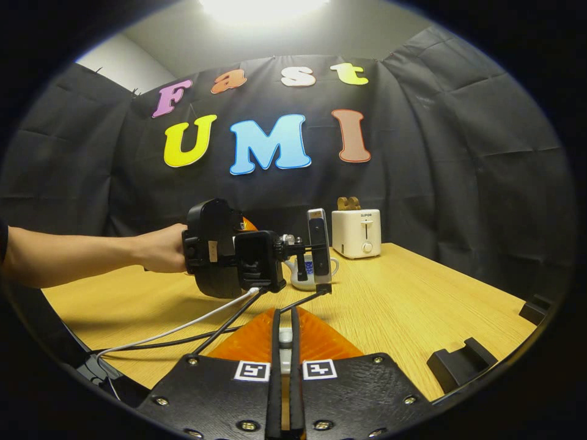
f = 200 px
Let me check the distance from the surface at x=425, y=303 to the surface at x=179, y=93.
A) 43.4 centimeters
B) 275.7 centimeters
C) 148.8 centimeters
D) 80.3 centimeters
C
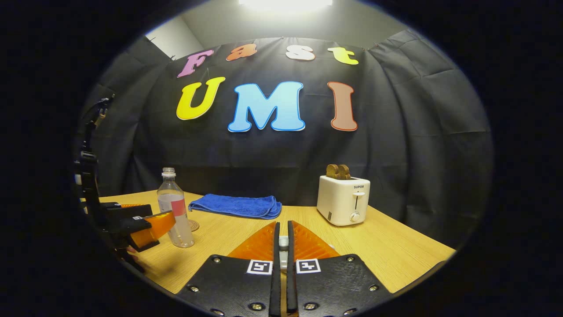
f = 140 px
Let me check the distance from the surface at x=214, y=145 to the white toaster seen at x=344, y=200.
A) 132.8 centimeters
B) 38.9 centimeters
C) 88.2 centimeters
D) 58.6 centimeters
D
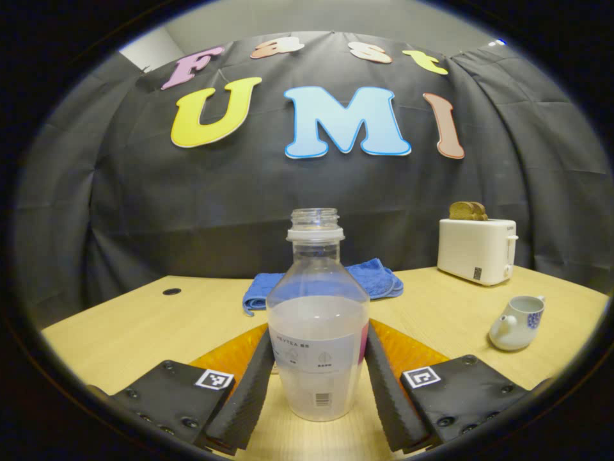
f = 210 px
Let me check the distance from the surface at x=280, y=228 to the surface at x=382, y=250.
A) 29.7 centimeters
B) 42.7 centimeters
A
